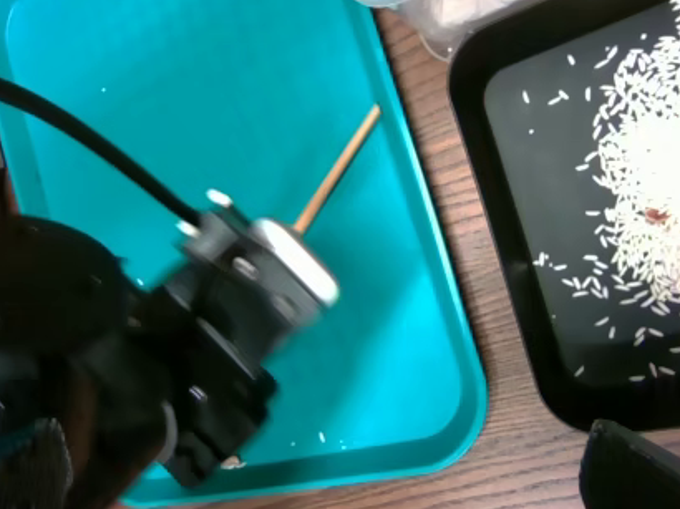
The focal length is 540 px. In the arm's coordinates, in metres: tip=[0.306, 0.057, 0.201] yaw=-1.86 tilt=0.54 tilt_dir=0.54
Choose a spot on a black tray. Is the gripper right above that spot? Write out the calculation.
Black tray: pixel (538, 204)
Spot straight below the gripper: (481, 291)
Offset right in the image ~ 0.026 m
Offset up in the image ~ 0.045 m
Image right, in the arm's axes = (cos(yaw), sin(yaw)) = (cos(-1.86), sin(-1.86)) = (-0.285, -0.958)
Image up, in the arm's axes = (-sin(yaw), cos(yaw)) = (0.958, -0.285)
Move = offset right * image right + offset up * image up = 0.026 * (-0.285, -0.958) + 0.045 * (0.958, -0.285) = (0.036, -0.038) m
Goal = tip + move = (0.306, 0.057) + (0.036, -0.038) = (0.342, 0.019) m
Length of the move = sqrt(0.036**2 + (-0.038)**2) = 0.052 m
Lined up (within 0.02 m)? 0.052 >= 0.02, so no
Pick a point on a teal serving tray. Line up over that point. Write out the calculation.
Teal serving tray: pixel (206, 53)
Spot straight below the gripper: (481, 291)
Offset right in the image ~ -0.176 m
Offset up in the image ~ 0.142 m
Image right, in the arm's axes = (cos(yaw), sin(yaw)) = (cos(-1.86), sin(-1.86)) = (-0.285, -0.958)
Image up, in the arm's axes = (-sin(yaw), cos(yaw)) = (0.958, -0.285)
Move = offset right * image right + offset up * image up = -0.176 * (-0.285, -0.958) + 0.142 * (0.958, -0.285) = (0.186, 0.128) m
Goal = tip + move = (0.306, 0.057) + (0.186, 0.128) = (0.492, 0.185) m
Length of the move = sqrt(0.186**2 + 0.128**2) = 0.226 m
Lined up to begin with (within 0.02 m)? 0.226 >= 0.02, so no
